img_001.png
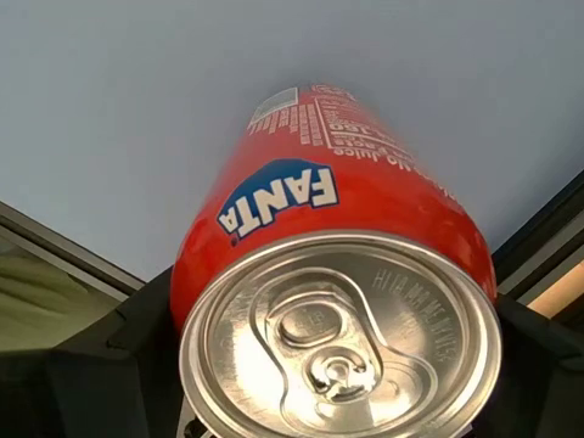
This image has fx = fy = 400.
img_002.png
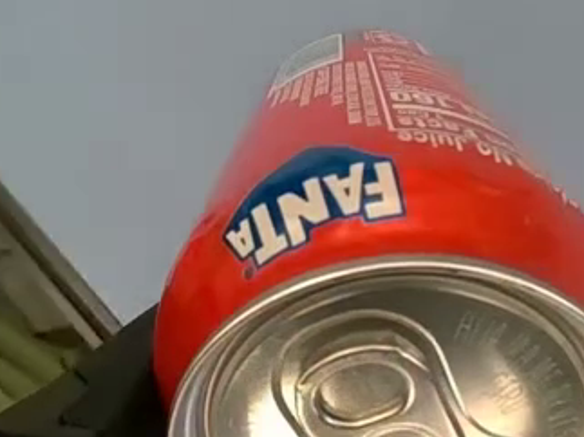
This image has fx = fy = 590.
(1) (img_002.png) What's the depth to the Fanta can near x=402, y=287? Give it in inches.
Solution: About 2.5 inches
